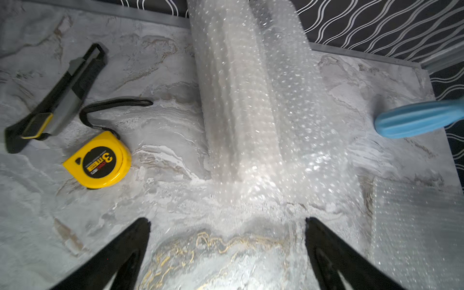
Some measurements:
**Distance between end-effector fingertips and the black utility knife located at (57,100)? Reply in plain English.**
Estimated at 24.9 centimeters.

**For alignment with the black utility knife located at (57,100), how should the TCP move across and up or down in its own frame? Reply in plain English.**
Move 20.8 centimeters to the left and 3.8 centimeters up.

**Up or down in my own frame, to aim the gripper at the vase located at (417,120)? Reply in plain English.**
To aim directly at the vase located at (417,120), the end effector must shift, in its own frame, down.

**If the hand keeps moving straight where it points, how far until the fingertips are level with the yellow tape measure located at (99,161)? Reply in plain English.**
About 9.6 centimeters, forward only.

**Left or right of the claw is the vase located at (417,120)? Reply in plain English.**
Should be right.

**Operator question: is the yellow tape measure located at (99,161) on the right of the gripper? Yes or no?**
no

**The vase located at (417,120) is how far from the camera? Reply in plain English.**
Maybe 30.7 centimeters.

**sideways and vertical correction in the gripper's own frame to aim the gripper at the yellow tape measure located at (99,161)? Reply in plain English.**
The in-plane displacement from the gripper axis to the yellow tape measure located at (99,161) amounts to 15.2 centimeters to the left and 2.0 centimeters down.

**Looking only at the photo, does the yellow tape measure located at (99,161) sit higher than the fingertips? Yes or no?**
Yes.

